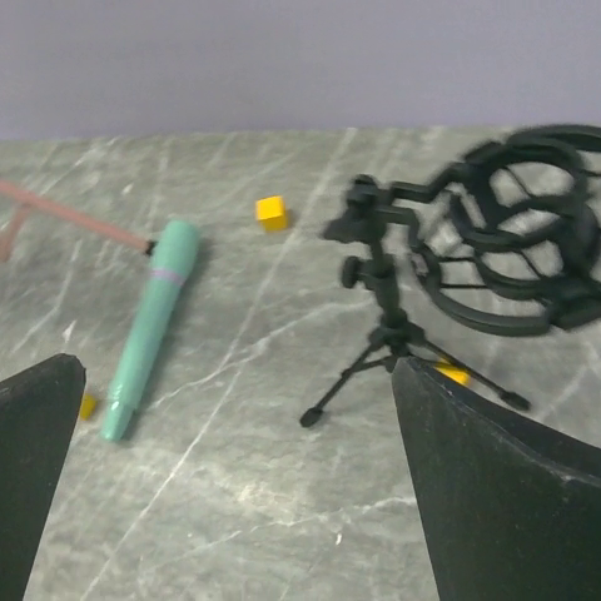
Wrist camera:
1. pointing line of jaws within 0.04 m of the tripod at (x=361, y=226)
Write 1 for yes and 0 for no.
0
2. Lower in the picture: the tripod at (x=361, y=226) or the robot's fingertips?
the robot's fingertips
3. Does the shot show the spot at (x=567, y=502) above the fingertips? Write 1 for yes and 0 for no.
0
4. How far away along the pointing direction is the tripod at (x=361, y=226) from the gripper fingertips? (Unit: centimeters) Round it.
12
